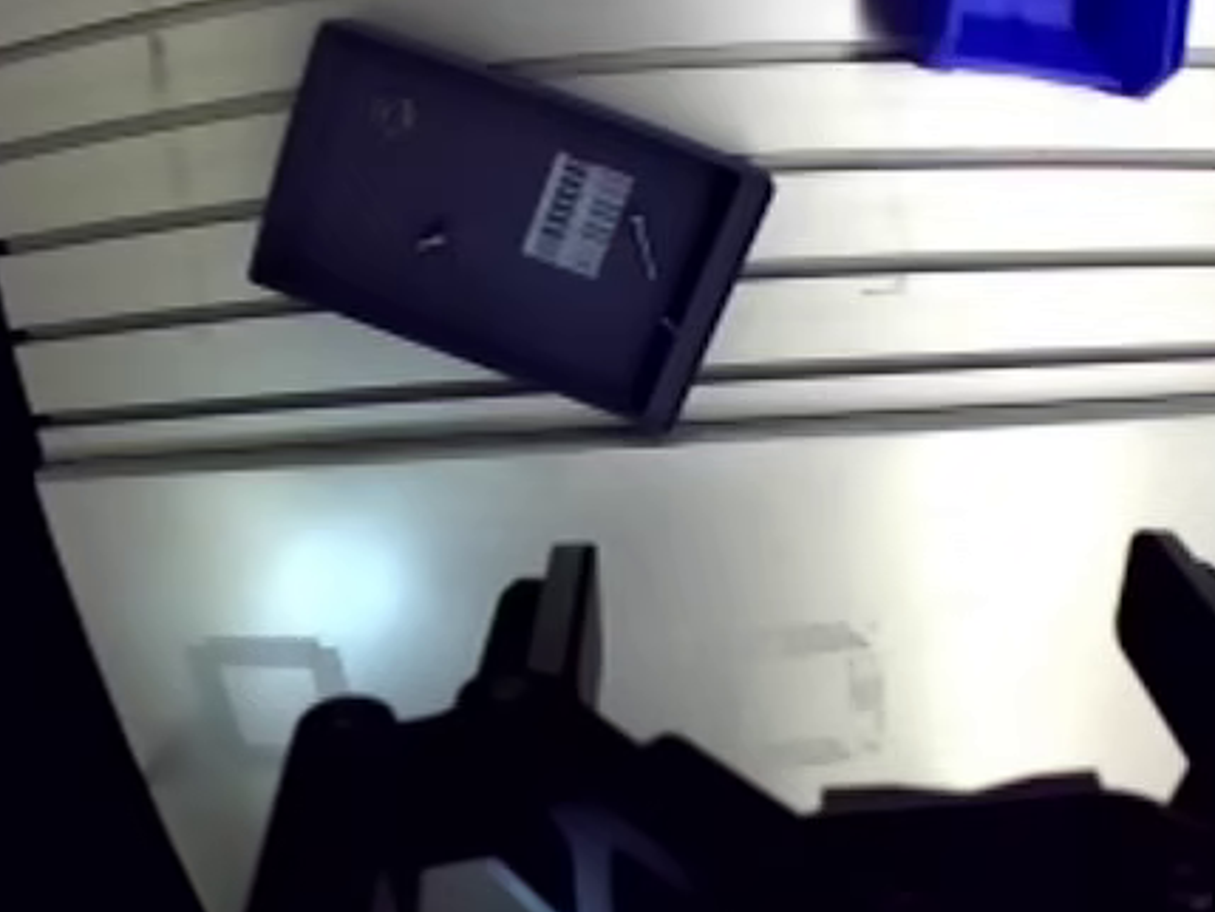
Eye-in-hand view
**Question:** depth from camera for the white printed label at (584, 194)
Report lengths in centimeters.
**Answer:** 47.9 cm or so.

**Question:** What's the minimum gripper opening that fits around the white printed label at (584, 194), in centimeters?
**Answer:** I'd say 3.6 cm.

